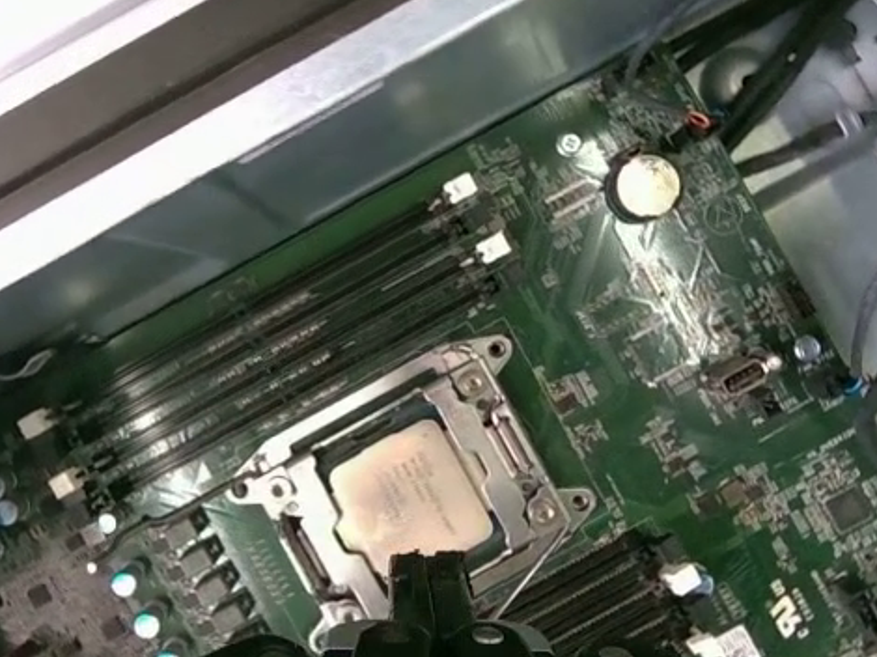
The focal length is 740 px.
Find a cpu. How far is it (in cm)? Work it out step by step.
Pixel: (407, 488)
Edge pixels: (339, 537), (465, 474)
Apparent size = √((465 - 339)² + (537 - 474)²) = 141 px
Real size ≈ 4.4 cm
Depth = focal length · real size / apparent size = 740 · 4.4 / 141 = 23.1 cm
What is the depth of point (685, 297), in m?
0.237
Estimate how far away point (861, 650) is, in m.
0.235
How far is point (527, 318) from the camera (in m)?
0.238
